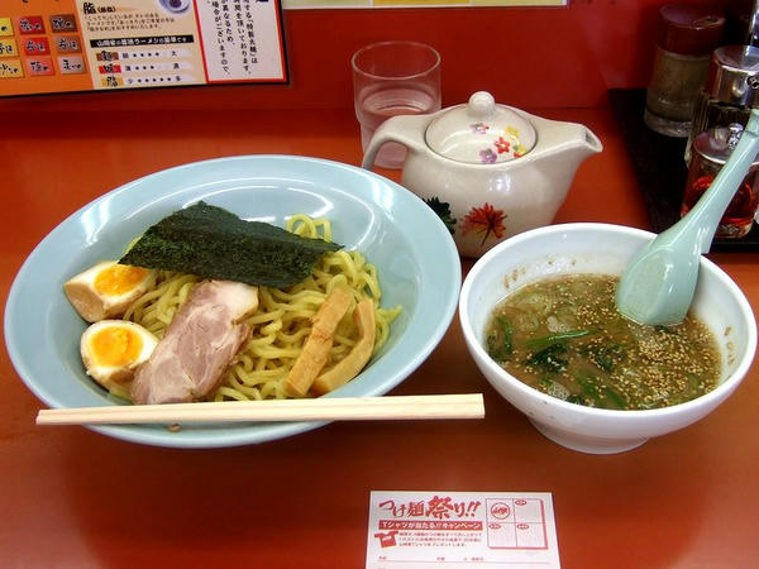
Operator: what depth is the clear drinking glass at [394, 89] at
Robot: ~80 centimeters.
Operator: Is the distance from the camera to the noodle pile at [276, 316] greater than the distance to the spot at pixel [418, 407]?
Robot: Yes.
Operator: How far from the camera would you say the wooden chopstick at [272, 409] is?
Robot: ~56 centimeters.
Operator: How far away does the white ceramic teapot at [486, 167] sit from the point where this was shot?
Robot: ~68 centimeters.
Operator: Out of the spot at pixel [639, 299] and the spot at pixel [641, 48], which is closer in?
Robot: The spot at pixel [639, 299].
